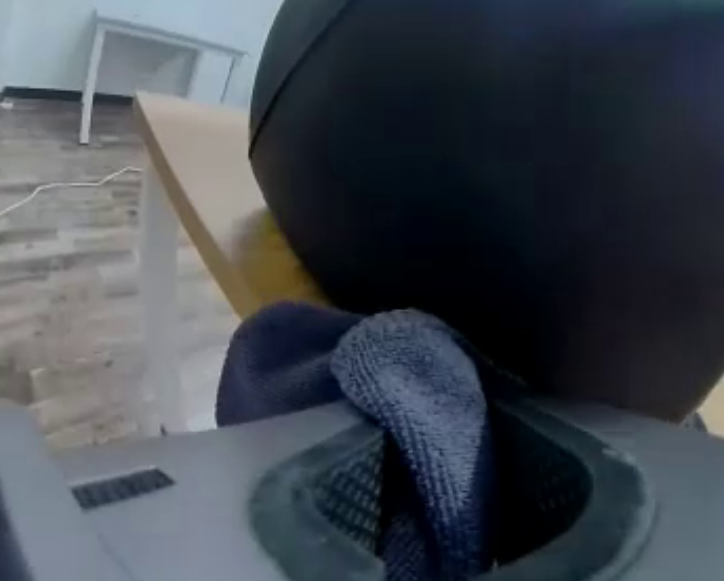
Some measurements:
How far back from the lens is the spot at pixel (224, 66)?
About 2639mm
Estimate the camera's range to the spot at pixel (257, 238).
About 211mm
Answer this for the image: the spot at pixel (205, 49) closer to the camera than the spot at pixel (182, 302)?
No
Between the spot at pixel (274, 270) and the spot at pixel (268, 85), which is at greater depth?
The spot at pixel (274, 270)
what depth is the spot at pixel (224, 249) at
About 189mm
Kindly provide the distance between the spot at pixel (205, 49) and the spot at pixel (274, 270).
About 2390mm
